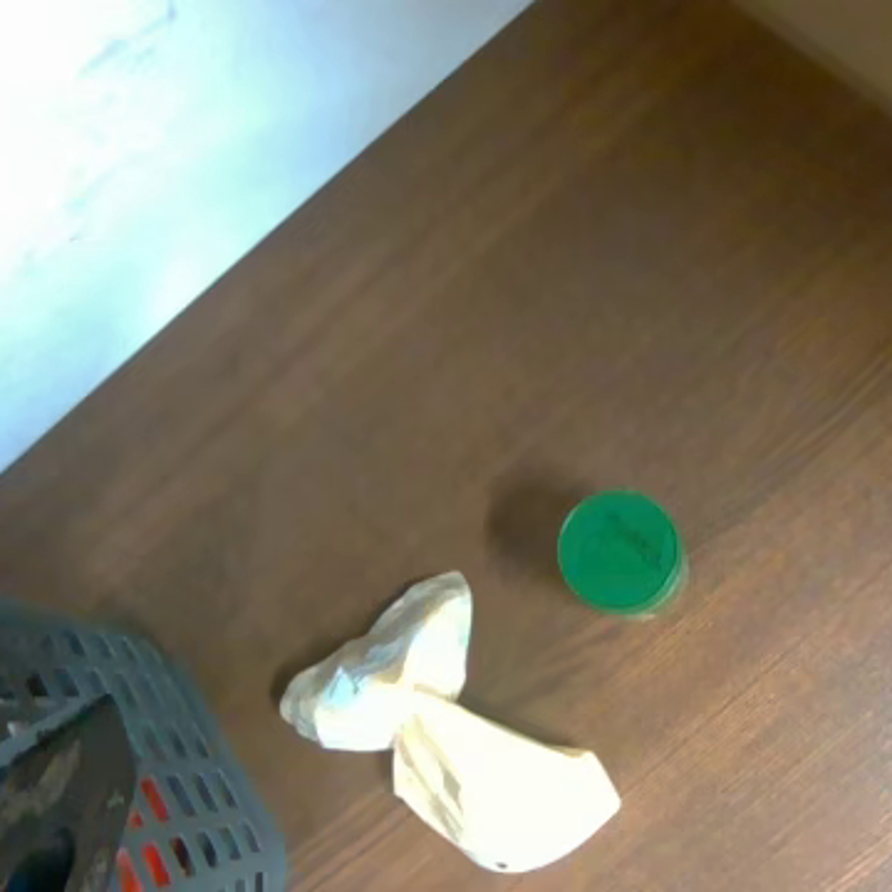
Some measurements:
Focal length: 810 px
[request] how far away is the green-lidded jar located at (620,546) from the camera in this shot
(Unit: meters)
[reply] 0.436 meters
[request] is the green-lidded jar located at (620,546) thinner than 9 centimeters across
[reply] yes
